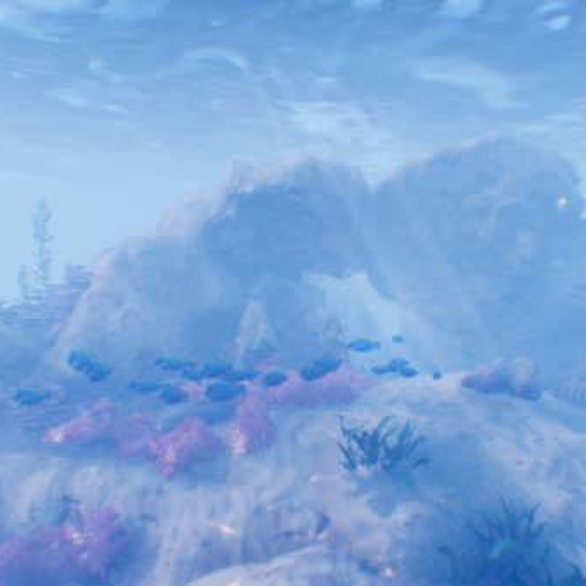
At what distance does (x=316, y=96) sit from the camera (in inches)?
1003

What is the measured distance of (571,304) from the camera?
18914 mm

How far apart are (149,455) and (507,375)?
8828 millimetres

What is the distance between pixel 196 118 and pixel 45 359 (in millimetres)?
18427

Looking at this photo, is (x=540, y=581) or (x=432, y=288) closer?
(x=540, y=581)

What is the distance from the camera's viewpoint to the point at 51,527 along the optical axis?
35.5 ft

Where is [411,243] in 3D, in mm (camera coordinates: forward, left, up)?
(20913, -4532, 1791)

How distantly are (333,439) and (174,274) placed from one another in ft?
25.7

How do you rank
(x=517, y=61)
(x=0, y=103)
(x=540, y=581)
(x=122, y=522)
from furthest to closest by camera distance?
1. (x=0, y=103)
2. (x=517, y=61)
3. (x=122, y=522)
4. (x=540, y=581)

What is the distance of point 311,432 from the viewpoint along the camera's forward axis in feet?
40.0

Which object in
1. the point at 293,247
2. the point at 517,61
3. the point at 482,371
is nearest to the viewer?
the point at 482,371

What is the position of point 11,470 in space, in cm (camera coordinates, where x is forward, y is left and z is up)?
(1206, 604, -388)

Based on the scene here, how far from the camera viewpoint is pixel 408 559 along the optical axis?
8876 millimetres

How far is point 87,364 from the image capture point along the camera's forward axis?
11297mm

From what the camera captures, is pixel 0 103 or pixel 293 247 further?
pixel 0 103

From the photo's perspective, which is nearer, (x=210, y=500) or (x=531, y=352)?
(x=210, y=500)

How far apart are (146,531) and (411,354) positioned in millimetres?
16718

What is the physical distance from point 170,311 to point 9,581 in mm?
8078

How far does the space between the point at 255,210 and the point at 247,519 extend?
10930 millimetres

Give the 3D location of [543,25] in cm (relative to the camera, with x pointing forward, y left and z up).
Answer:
(1739, -778, 820)

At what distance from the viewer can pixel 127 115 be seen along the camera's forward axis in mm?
29413

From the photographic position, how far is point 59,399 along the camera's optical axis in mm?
13705

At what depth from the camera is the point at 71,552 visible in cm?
1002
